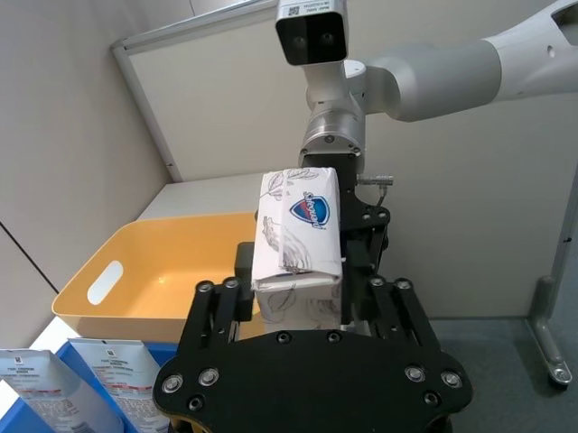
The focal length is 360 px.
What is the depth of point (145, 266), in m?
0.55
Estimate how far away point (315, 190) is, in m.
0.17
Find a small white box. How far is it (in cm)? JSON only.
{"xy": [298, 253], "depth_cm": 15.7}
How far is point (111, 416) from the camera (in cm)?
36.8
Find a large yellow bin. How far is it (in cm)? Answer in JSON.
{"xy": [149, 266], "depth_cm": 55.6}
